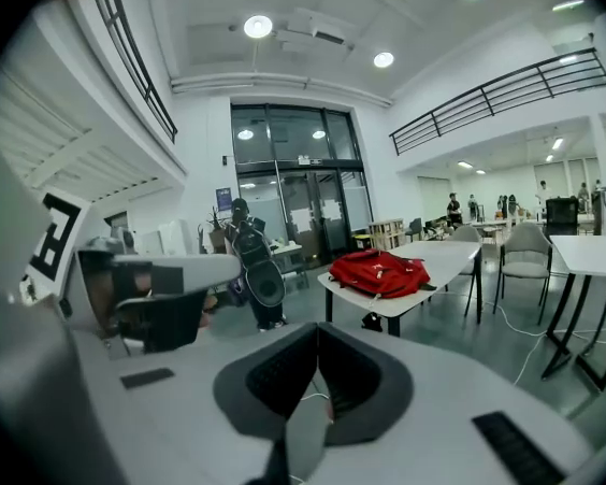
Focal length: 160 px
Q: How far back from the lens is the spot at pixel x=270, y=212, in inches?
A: 141.0 in
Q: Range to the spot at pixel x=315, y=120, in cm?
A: 385.6 cm
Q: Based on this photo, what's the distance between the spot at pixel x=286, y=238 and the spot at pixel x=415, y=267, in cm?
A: 315.7 cm
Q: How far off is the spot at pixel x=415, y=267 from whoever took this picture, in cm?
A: 67.3 cm
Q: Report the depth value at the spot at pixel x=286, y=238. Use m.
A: 3.685 m
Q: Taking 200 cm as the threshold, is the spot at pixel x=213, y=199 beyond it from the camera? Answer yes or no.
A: yes
